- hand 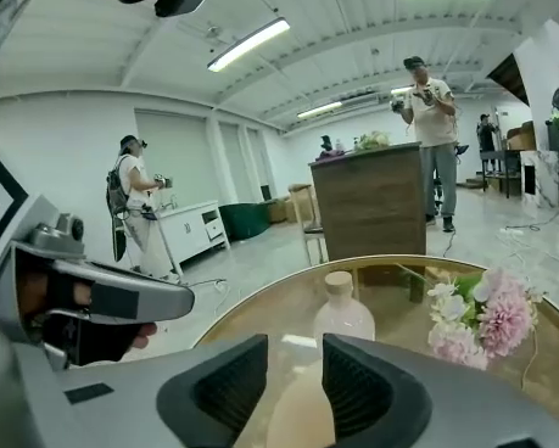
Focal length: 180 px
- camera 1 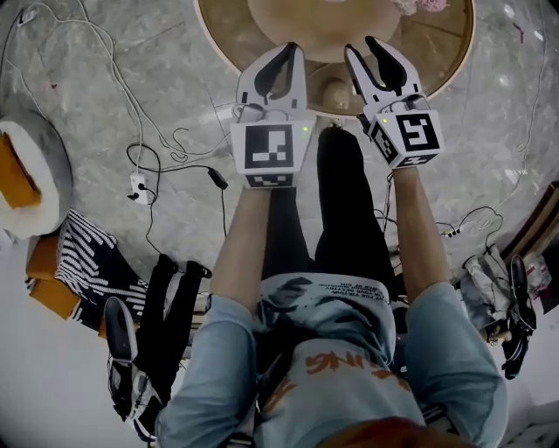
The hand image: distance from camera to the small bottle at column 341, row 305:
0.6 ft.
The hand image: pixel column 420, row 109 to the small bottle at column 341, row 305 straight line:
6.7 ft.
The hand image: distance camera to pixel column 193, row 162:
10.6 ft.
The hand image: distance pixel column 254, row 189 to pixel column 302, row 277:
14.1 ft.
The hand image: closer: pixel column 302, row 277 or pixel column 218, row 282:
Pixel column 302, row 277.
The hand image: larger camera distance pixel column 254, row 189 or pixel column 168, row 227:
Pixel column 254, row 189.
